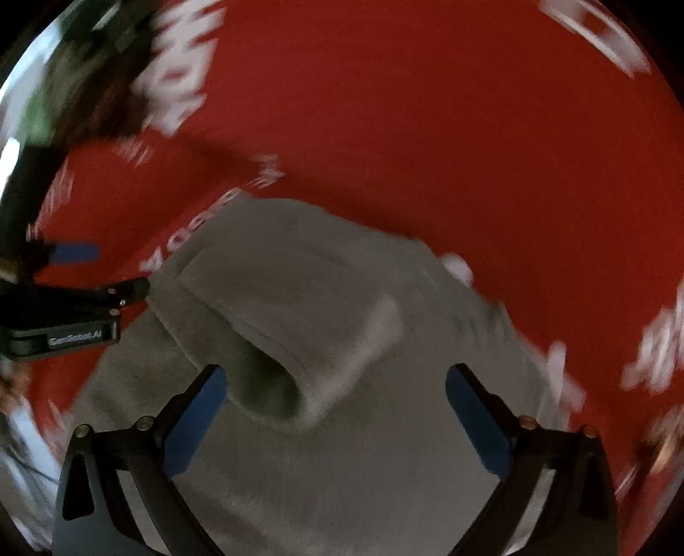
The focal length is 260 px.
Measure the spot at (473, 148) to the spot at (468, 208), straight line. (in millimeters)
Roughly 64 mm.

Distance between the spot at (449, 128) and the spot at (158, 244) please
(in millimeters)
Roughly 317 mm.

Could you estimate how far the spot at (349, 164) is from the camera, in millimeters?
It's about 269 mm away.

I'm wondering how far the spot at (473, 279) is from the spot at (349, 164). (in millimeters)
Estimated: 195 mm.

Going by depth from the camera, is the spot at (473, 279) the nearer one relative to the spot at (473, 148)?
No.

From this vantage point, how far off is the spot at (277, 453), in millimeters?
I'd say 156 mm.

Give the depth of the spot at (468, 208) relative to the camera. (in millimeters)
234 mm from the camera.

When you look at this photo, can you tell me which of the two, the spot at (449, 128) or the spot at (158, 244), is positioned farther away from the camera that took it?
The spot at (158, 244).

